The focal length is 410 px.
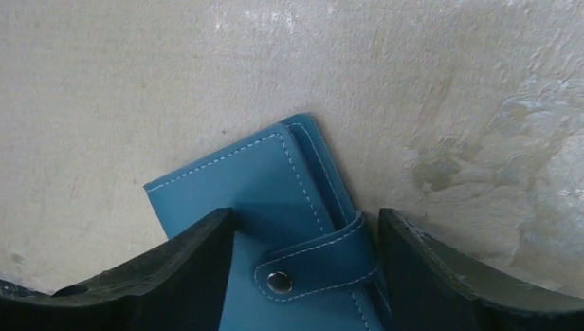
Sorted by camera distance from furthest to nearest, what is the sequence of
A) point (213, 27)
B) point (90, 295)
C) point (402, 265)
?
point (213, 27)
point (402, 265)
point (90, 295)

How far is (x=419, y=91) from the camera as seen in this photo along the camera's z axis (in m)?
0.135

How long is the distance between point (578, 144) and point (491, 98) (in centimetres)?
2.9

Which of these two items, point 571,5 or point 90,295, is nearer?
point 90,295

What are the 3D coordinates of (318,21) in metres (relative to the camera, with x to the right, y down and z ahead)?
(0.009, -0.050, 0.142)

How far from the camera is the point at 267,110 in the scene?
0.520ft

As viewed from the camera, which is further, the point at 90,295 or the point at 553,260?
the point at 553,260

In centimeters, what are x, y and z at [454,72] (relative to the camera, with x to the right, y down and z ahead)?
(5.3, -3.0, 12.9)

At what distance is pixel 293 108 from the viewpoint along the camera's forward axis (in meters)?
0.154

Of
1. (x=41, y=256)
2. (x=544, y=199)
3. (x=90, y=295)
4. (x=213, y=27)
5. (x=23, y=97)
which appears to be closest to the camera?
(x=90, y=295)

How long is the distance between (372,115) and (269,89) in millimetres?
40

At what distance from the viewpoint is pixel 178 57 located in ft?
0.550

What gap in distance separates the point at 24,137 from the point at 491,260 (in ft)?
0.740

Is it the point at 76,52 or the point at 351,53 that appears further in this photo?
the point at 76,52

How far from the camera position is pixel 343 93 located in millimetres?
145

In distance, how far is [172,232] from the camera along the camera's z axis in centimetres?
17.0

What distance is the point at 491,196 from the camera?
5.32 inches

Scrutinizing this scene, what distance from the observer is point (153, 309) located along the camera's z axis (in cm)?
6.5

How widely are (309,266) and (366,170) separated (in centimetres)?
4.0

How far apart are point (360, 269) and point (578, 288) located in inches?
2.84

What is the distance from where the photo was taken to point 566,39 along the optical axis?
11.5 centimetres

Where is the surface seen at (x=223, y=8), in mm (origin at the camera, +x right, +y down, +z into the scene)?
(-26, -59, 154)

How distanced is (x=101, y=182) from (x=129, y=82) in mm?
54
